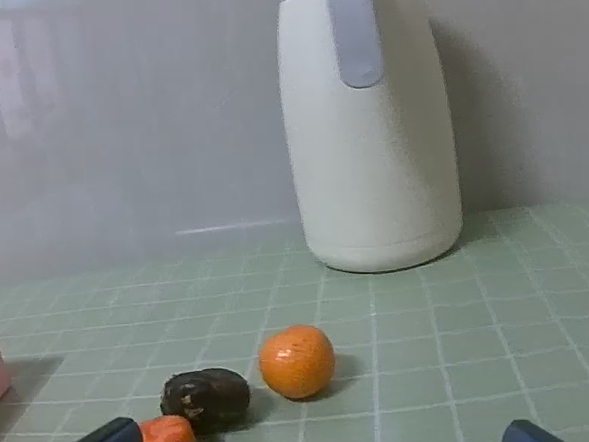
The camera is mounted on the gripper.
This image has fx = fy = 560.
From the image, the width of the dark fruit located at [210, 397] is estimated at 1.2 inches.
The width of the round orange is 1.5 inches.
The z-distance from the camera to the round orange is 10.5 inches.
The maximum extent of the dark fruit located at [210, 397] is roughly 1.7 inches.
The distance from the camera to the white jug is 14.1 inches.
